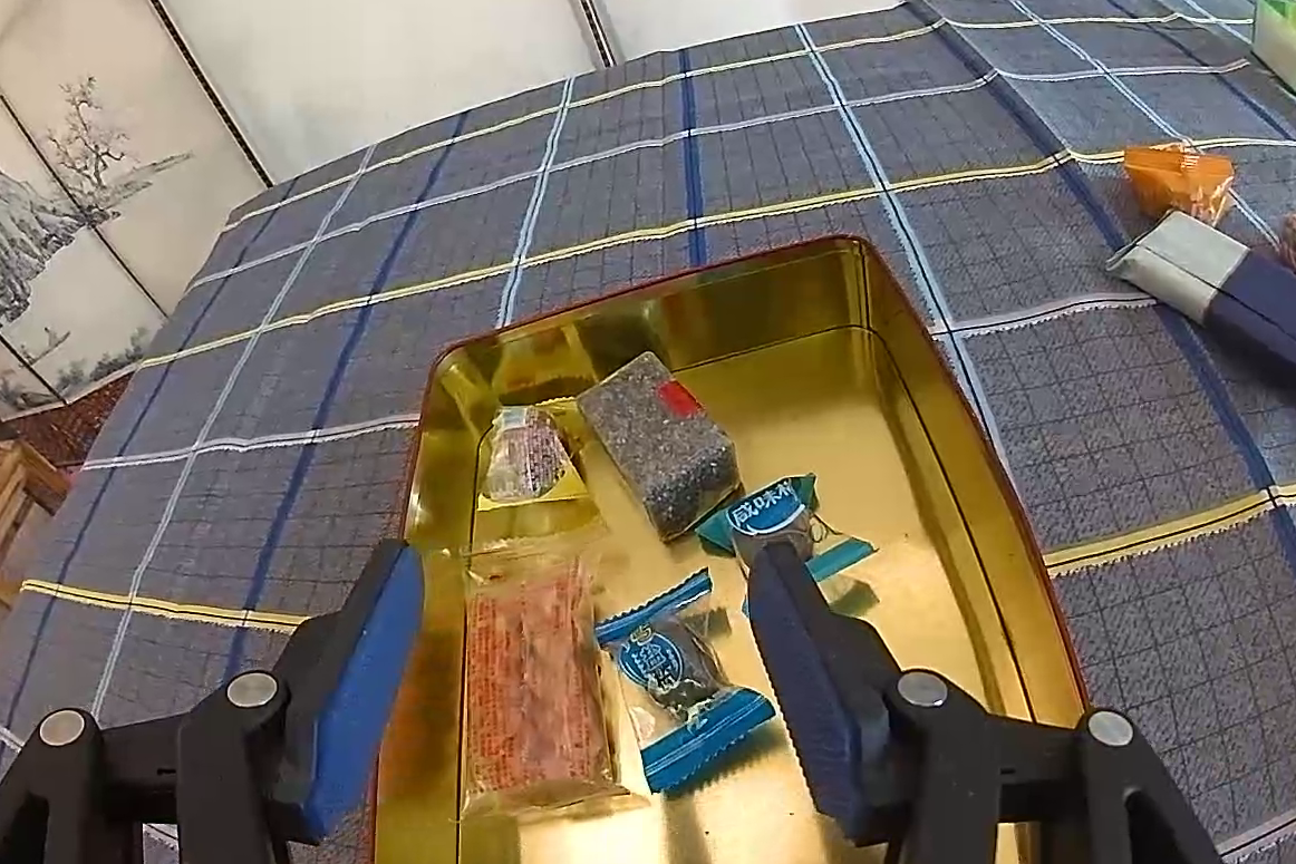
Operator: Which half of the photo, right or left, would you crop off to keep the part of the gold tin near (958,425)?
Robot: left
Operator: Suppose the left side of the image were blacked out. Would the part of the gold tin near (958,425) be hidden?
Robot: no
